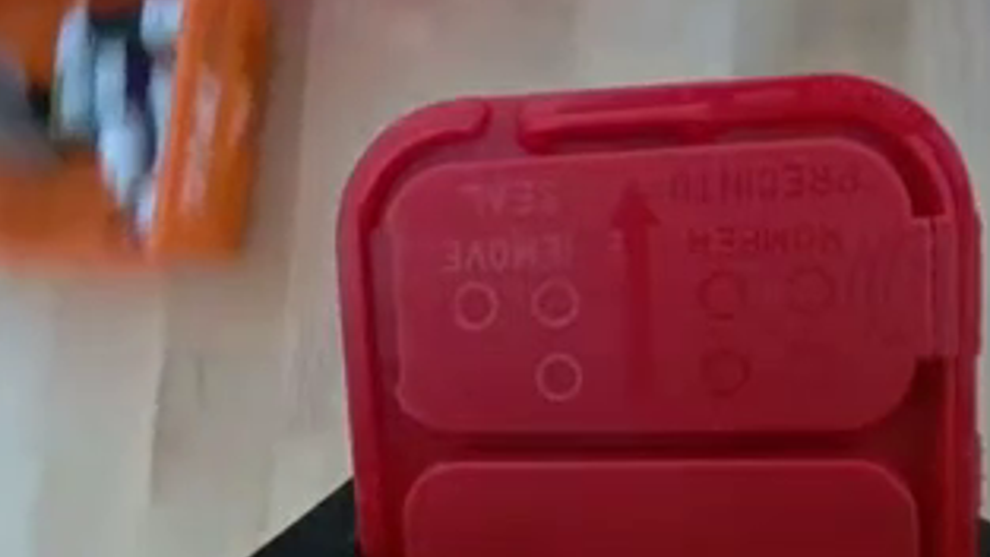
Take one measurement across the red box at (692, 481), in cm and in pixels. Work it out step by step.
Real size: about 4.5 cm
Endpoints: (358, 486), (975, 478)
Size in the image = sqrt((975 - 358)^2 + (486 - 478)^2) = 617 px
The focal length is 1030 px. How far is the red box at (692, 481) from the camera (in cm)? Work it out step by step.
Depth = focal length * real size / size in the image = 1030 * 4.5 / 617 = 7.5 cm
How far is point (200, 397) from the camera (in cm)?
33.8
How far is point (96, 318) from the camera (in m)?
0.355
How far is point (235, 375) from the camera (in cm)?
33.4
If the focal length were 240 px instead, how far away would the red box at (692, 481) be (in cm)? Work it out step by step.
Depth = focal length * real size / size in the image = 240 * 4.5 / 617 = 1.8 cm
